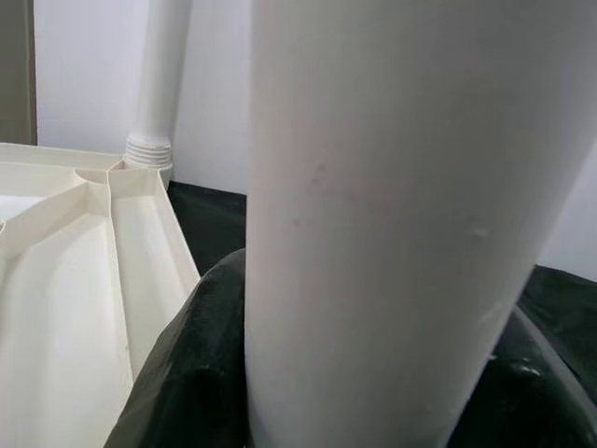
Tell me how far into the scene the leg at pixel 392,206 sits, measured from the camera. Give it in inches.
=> Close to 2.0 inches.
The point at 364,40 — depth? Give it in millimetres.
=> Its depth is about 44 millimetres.
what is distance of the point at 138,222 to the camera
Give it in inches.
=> The point at 138,222 sits about 15.7 inches away.
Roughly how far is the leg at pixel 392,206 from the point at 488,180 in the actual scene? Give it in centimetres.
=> My estimate is 1.3 centimetres.
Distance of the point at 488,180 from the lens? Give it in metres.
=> Maybe 0.050 metres.
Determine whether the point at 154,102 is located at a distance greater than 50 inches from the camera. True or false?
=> false
